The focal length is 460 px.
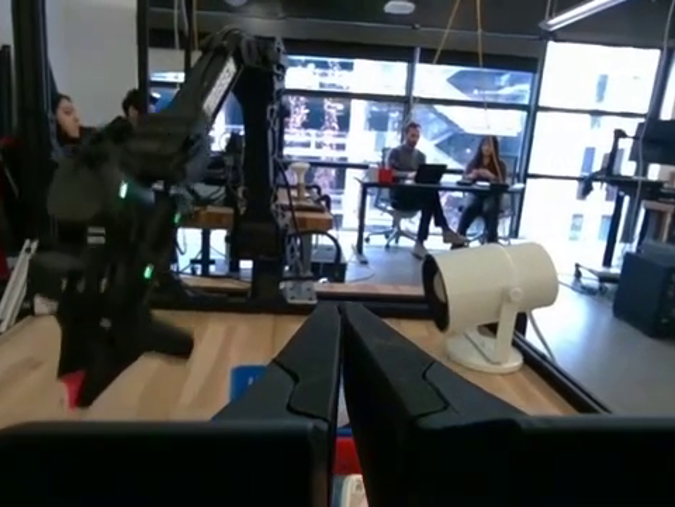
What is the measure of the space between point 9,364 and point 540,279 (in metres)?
0.664

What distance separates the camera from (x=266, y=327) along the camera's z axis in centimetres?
70.1

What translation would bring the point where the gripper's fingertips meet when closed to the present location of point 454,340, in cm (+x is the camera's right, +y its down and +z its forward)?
(16.5, 10.7, 56.4)

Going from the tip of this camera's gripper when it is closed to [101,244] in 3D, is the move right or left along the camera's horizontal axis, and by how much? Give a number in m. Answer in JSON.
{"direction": "left", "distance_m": 0.199}

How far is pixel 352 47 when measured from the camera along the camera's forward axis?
411.9 cm

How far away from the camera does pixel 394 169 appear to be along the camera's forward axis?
3.969m

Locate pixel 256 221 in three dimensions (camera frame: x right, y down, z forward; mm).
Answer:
(-126, -49, 700)

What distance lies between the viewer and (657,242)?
3326 millimetres

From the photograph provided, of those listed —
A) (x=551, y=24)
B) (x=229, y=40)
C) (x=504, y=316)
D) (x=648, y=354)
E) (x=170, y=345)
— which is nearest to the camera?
(x=170, y=345)

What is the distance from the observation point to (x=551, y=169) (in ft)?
14.687

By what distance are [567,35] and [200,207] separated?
13.333 feet

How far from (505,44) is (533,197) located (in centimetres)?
143.1

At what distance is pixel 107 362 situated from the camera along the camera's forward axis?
1.292 ft

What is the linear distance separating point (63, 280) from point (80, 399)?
120 mm

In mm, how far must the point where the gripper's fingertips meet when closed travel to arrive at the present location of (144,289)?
331

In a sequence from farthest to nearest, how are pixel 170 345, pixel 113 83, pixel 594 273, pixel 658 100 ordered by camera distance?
pixel 658 100, pixel 594 273, pixel 113 83, pixel 170 345

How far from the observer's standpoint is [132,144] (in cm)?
41.4

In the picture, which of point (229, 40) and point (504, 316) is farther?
point (504, 316)

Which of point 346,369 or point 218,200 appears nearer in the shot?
point 346,369

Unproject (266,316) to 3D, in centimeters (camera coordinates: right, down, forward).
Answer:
(-11.8, 10.2, 74.6)

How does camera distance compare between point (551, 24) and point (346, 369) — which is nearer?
point (346, 369)

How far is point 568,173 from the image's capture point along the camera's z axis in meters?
4.497

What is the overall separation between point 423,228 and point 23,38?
3.653 m

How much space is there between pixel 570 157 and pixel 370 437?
498.5cm

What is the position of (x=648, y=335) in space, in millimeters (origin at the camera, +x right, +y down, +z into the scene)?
(1954, 518, 3009)

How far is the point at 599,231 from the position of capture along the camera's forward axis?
13.611 ft

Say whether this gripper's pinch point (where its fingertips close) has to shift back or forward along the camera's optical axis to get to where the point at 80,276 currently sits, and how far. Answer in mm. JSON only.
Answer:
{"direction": "forward", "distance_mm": 247}
